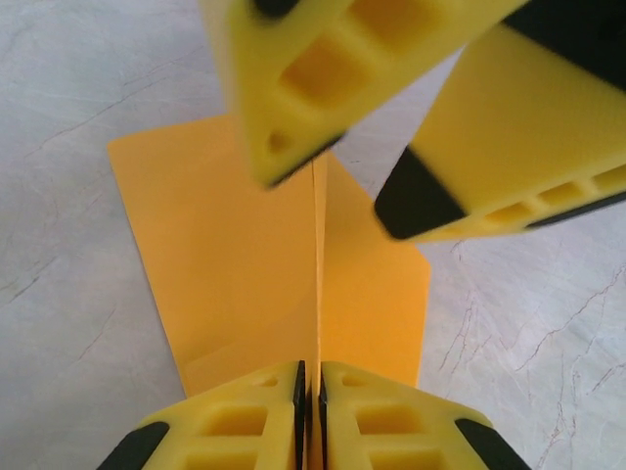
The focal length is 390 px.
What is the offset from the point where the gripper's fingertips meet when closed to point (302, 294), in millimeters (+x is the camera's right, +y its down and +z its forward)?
(-2, -15, 43)

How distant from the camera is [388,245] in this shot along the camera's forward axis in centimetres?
15.9

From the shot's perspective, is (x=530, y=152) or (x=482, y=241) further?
(x=482, y=241)

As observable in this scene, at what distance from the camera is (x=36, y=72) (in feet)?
0.534

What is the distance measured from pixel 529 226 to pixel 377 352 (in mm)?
64

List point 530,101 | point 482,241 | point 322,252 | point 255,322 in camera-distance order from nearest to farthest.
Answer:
point 530,101 < point 255,322 < point 322,252 < point 482,241

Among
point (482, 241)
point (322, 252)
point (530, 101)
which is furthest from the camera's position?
point (482, 241)

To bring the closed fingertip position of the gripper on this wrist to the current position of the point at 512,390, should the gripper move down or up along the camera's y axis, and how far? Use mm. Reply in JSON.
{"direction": "down", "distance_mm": 20}

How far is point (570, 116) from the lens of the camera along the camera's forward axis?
6.1 centimetres

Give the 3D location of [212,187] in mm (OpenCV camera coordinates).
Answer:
(-38, -19, 152)

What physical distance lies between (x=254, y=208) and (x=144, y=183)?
0.140ft

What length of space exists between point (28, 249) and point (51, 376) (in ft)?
0.140

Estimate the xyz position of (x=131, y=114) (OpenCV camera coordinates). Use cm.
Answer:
(-7.5, -5.2, 16.3)

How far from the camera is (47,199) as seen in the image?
5.19 inches

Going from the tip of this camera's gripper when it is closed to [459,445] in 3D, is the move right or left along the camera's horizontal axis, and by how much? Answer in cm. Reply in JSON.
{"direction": "right", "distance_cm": 2.2}

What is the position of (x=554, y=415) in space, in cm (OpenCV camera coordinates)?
(8.8, 6.4, 13.6)

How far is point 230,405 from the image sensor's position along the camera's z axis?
0.070m

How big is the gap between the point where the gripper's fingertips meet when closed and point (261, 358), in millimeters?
31

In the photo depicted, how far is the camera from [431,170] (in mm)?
94

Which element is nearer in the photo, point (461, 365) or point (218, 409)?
point (218, 409)

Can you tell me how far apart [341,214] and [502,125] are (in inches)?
3.73

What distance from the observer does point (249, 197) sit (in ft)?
0.506

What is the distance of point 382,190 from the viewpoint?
0.356 ft

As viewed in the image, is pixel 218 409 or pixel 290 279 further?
pixel 290 279

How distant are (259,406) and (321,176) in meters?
0.119

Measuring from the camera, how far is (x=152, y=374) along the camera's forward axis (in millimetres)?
110

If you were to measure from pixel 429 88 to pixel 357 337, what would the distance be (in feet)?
0.580
